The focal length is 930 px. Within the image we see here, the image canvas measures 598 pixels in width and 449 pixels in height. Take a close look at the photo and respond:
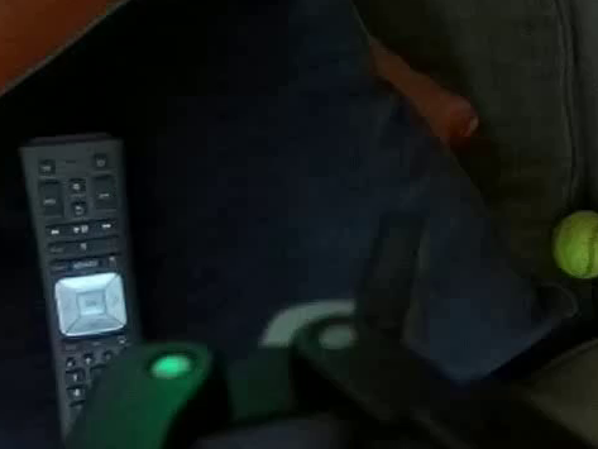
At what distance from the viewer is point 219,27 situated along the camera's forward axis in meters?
0.552

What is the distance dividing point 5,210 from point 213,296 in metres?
0.122

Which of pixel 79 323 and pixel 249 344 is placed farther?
pixel 249 344

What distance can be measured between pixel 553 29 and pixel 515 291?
0.248 m

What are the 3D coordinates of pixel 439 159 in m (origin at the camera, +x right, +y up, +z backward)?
(0.100, 0.046, -0.656)

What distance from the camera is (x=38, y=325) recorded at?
563 mm

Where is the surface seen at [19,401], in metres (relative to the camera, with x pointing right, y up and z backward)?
(-0.152, -0.098, -0.578)

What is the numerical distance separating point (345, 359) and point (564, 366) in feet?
2.547

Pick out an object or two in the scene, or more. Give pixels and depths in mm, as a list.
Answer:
- remote (84, 248): 539 mm
- tennis ball (585, 244): 821 mm

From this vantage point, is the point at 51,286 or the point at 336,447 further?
the point at 51,286

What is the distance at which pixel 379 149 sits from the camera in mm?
603

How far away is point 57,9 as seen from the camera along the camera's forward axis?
669mm

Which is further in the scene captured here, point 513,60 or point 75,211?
point 513,60

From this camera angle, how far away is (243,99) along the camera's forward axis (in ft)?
1.826

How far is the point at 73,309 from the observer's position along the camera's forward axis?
54.8 centimetres

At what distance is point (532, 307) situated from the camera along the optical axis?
721 mm

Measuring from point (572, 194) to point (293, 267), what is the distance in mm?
369

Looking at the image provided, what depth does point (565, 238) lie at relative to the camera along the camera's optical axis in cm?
83.4
